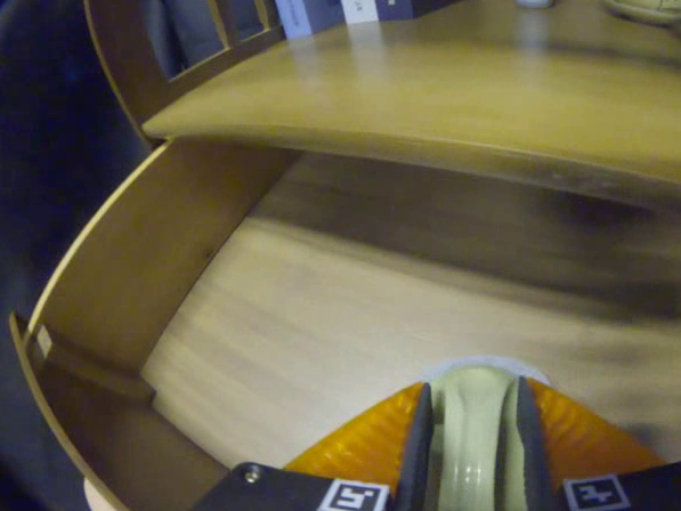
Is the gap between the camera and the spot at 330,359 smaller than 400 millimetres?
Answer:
Yes.
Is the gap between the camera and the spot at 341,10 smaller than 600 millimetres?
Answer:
Yes.
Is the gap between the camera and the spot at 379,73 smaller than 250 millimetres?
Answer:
Yes.
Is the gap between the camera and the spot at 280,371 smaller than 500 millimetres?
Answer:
Yes.
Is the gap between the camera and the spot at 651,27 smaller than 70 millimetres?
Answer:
No.
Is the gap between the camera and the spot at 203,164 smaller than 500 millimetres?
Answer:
Yes.
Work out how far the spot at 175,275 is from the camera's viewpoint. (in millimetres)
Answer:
305 millimetres.
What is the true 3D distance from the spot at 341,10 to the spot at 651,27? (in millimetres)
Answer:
272 millimetres.
